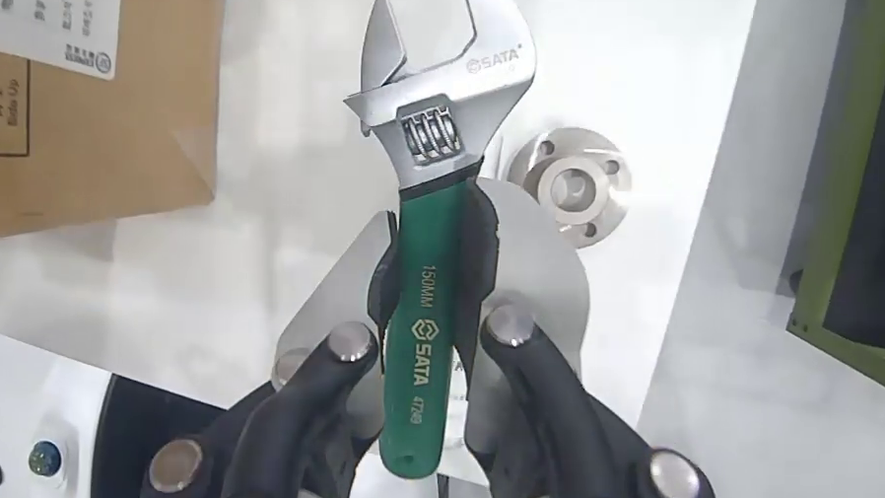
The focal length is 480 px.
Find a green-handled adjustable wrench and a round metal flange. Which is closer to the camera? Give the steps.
Green-handled adjustable wrench: pixel (438, 117), depth ≈ 11.9 cm
Round metal flange: pixel (574, 172), depth ≈ 20.2 cm
Comparison: 11.9 < 20.2
Answer: green-handled adjustable wrench
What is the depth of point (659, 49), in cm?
20.7
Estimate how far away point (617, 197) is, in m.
0.21
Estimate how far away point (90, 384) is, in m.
0.60
